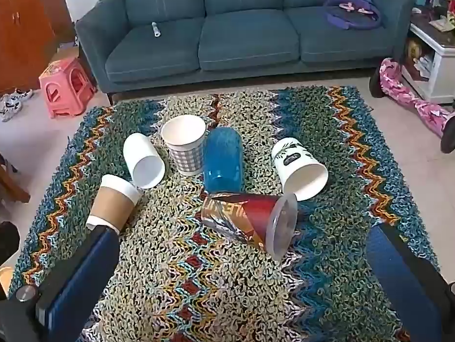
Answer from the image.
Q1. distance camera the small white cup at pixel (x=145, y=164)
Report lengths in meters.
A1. The depth is 0.463 m.

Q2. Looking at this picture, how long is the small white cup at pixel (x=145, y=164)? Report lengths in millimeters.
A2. I'd say 98 mm.

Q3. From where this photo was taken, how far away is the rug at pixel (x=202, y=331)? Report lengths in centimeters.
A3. Looks like 30.7 cm.

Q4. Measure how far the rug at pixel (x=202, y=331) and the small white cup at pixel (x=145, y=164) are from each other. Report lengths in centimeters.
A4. The distance is about 26.9 cm.

